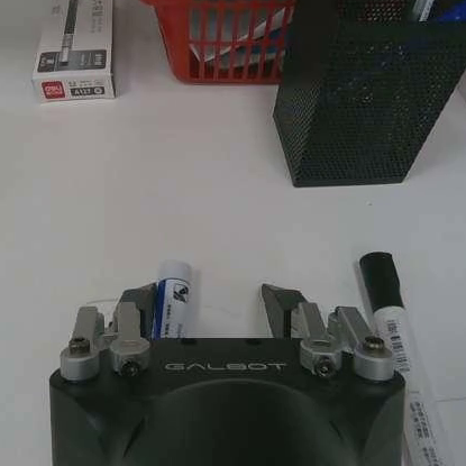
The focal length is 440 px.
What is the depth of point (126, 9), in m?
0.414
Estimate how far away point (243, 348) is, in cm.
13.2
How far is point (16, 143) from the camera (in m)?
0.302
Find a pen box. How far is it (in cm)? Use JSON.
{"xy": [369, 79], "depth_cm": 21.5}
